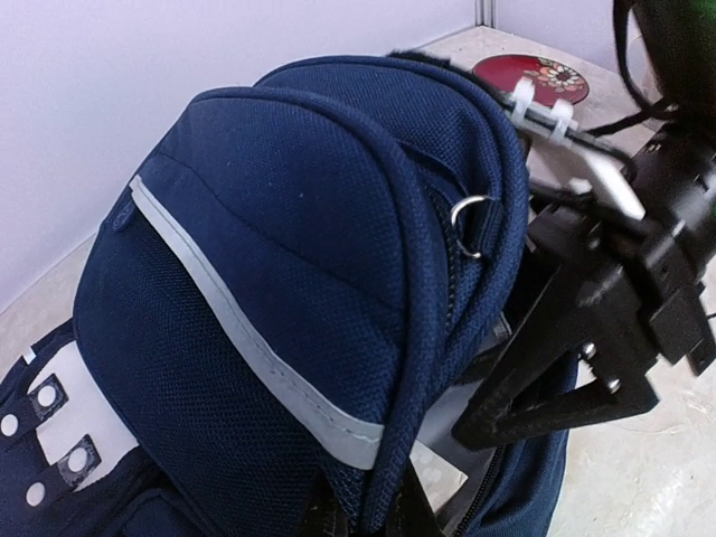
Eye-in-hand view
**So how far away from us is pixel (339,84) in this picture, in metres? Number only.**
0.117

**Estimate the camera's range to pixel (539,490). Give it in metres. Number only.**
0.156

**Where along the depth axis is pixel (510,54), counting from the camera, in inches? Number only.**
19.7

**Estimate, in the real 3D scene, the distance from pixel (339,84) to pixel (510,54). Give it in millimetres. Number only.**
520

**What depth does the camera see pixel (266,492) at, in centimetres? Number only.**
10.1

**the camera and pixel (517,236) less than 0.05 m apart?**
no

